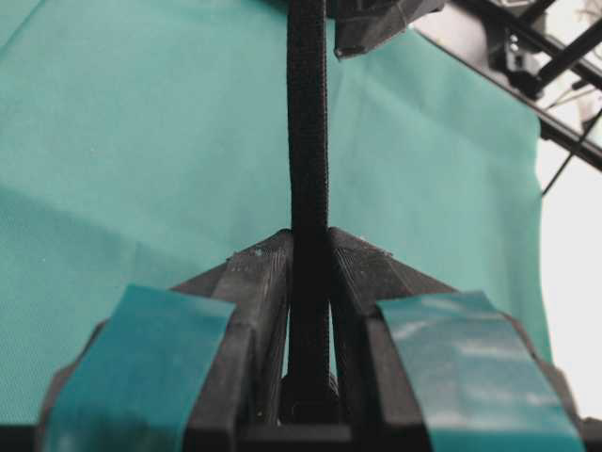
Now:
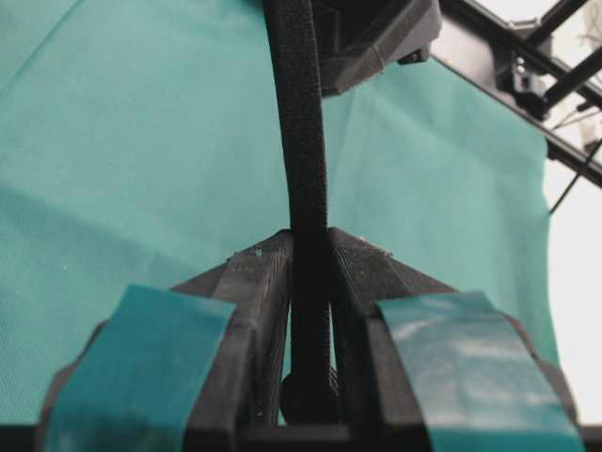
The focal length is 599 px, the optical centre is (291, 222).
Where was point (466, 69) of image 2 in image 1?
[458, 48]
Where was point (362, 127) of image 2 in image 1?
[352, 111]
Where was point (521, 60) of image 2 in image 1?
[514, 38]
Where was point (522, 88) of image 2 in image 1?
[515, 67]
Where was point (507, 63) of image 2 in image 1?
[500, 41]
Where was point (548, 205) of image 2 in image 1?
[541, 189]
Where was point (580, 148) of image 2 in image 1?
[575, 127]
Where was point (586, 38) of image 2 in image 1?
[584, 13]
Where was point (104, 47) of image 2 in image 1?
[84, 32]
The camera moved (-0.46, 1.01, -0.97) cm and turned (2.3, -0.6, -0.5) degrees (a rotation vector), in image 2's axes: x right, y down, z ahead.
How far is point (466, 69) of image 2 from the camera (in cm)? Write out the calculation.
In image 1: (458, 48)
Lens distortion: small
Corrected for the turn = (458, 48) rotated by (-2.3, 0.6, 0.5) degrees = (464, 75)
Disparity in y = 75 - 69 = 6 px, too small to triangulate
Depth ~ 80.2 cm
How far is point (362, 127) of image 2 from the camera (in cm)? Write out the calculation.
In image 1: (352, 111)
Lens distortion: small
Corrected for the turn = (352, 111) rotated by (-2.3, 0.6, 0.5) degrees = (359, 136)
Disparity in y = 136 - 127 = 9 px, too small to triangulate
Depth ~ 58.6 cm
